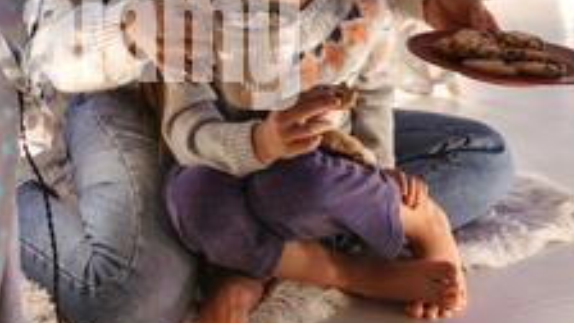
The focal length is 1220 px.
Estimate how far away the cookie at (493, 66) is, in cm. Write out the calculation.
Endpoints: (461, 63), (517, 69)
True size ≈ 5.8 cm
Size in pixels = √((517 − 461)² + (69 − 63)²) = 56 px
Depth = focal length × true size / size in pixels = 1220 × 5.8 / 56 = 126.4 cm
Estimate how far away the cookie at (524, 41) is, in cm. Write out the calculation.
Endpoints: (497, 38), (544, 42)
True size ≈ 5.1 cm
Size in pixels = √((544 − 497)² + (42 − 38)²) = 47 px
Depth = focal length × true size / size in pixels = 1220 × 5.1 / 47 = 132.4 cm
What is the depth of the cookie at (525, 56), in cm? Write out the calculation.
Endpoints: (506, 54), (548, 56)
True size ≈ 4.4 cm
Size in pixels = √((548 − 506)² + (56 − 54)²) = 42 px
Depth = focal length × true size / size in pixels = 1220 × 4.4 / 42 = 127.8 cm
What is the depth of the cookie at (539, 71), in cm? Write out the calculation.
Endpoints: (515, 68), (565, 71)
True size ≈ 5.2 cm
Size in pixels = √((565 − 515)² + (71 − 68)²) = 50 px
Depth = focal length × true size / size in pixels = 1220 × 5.2 / 50 = 126.9 cm
